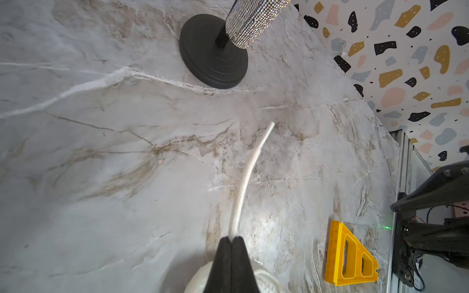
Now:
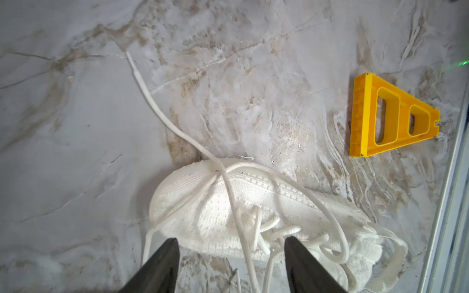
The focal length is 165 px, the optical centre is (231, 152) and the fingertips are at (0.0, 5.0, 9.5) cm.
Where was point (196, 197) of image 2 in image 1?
out of view
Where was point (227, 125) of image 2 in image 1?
[251, 230]
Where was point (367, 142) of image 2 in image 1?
[337, 273]
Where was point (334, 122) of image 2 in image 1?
[317, 249]
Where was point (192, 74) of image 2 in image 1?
[238, 185]
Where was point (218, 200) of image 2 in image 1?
out of view
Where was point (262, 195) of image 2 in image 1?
out of view
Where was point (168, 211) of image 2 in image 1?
out of view
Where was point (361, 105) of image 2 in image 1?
[335, 242]
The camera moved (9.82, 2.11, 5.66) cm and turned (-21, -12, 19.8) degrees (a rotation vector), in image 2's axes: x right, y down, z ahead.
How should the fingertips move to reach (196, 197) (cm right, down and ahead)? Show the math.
In image 1: out of view, so can't triangulate
Estimated depth ~ 14.3 cm
Right of the camera ~ -3.0 cm
Down from the camera ~ 3.7 cm
Offset = (right, down, depth) - fingertips = (-3.0, 3.7, 14.3) - (0.0, 5.0, 9.5) = (-3.0, -1.3, 4.8) cm
Between the fingers? no
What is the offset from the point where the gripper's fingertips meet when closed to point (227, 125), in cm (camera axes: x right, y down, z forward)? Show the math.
In image 1: (251, 230)
Lens distortion: small
Without the rotation = (251, 230) rotated by (21, 12, -19.8) degrees = (299, 151)
Shift in x = 299 - 227 = 72 px
Pixels from centre = 299 - 231 = 68 px
Depth = (focal length * move right - pixels from centre * move ahead) / shift = (165 * 9.82 - 68 * 5.66) / 72 = (1620.3 - 384.88) / 72 = 1235.42 / 72 = 17.2 cm
Right of the camera ~ -0.4 cm
Down from the camera ~ -2.6 cm
Offset = (right, down, depth) - fingertips = (-0.4, -2.6, 17.2) - (0.0, 5.0, 9.5) = (-0.4, -7.6, 7.7) cm
Between the fingers? no
